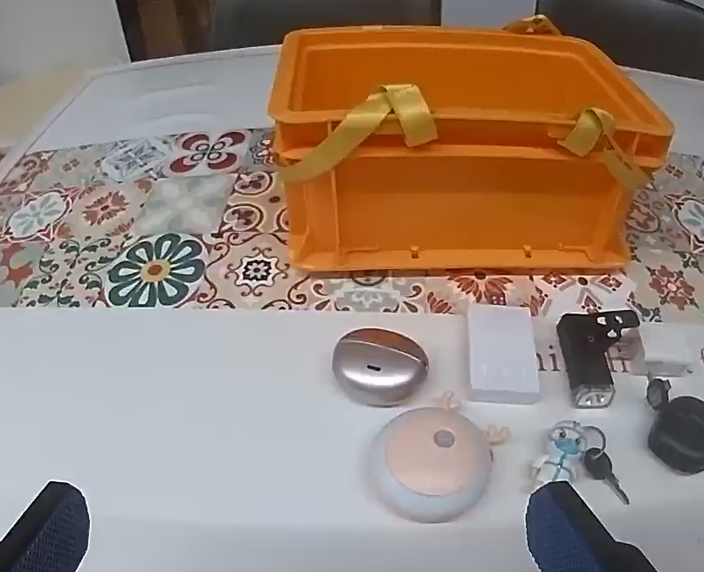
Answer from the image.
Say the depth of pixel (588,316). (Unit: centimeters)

36.3 cm

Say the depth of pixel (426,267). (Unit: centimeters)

41.7 cm

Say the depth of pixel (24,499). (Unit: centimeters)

29.2 cm

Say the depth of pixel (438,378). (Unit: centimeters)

36.1 cm

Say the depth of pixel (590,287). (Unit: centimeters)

42.1 cm

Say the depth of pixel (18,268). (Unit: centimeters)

45.9 cm

